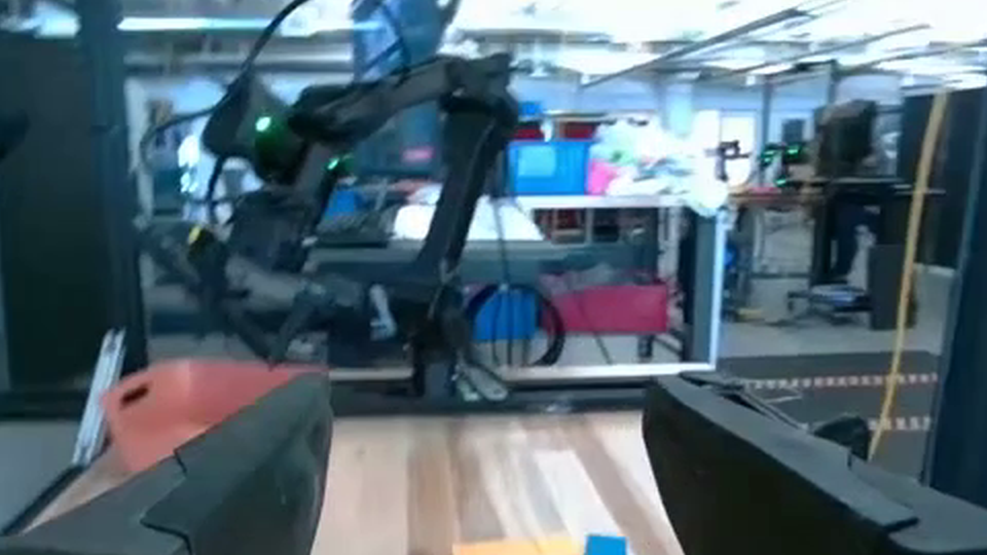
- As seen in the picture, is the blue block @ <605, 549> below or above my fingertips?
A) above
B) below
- B
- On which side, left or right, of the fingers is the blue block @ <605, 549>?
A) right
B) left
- A
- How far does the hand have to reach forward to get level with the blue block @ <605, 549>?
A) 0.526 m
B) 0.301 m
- B
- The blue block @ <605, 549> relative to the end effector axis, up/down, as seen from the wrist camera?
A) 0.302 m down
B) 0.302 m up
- A
